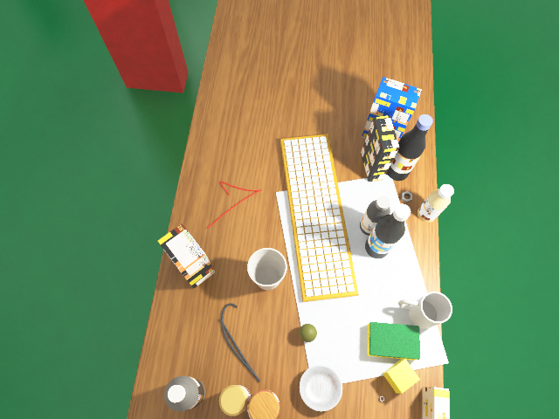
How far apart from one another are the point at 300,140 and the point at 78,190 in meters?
1.437

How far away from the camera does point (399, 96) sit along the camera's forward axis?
101.2 cm

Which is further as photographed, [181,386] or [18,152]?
[18,152]

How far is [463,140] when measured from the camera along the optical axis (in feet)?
7.424

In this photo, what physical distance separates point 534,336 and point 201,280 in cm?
160.3

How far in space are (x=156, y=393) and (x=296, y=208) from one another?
521 mm

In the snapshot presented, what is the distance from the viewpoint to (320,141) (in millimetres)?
1154

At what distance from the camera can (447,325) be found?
6.248 ft

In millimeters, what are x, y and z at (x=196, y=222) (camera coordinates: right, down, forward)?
(-205, 31, 1082)

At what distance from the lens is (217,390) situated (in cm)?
93.6

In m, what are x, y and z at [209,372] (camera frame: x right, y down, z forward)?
(-0.153, 0.355, 0.950)

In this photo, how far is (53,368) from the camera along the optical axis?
5.983ft

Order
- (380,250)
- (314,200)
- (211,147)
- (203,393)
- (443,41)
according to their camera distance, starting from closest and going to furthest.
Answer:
(203,393)
(380,250)
(314,200)
(211,147)
(443,41)

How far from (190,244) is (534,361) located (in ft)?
5.520

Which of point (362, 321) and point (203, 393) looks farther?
point (362, 321)

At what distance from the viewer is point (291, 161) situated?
44.41 inches

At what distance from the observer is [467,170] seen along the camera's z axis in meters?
2.195
